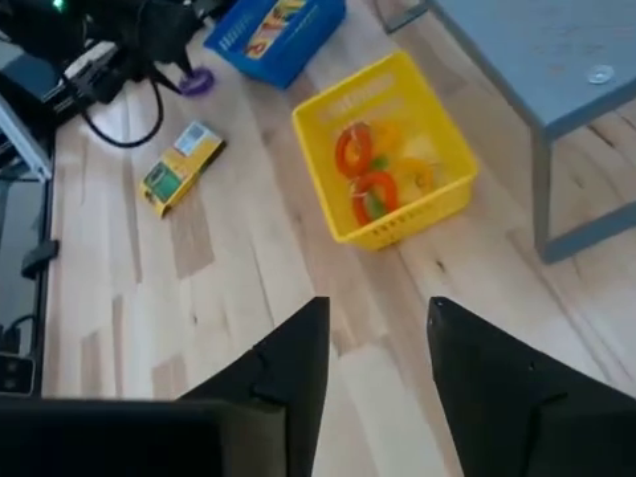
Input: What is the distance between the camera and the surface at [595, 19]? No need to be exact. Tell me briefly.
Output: 18 centimetres from the camera.
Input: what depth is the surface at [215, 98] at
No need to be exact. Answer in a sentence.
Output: I'd estimate 56 centimetres.
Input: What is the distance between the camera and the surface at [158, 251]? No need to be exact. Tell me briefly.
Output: Depth: 48 centimetres.
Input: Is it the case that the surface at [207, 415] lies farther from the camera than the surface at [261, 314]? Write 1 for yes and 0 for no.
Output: 0
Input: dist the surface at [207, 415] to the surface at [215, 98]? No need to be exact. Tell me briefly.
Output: Around 57 centimetres, point to point.
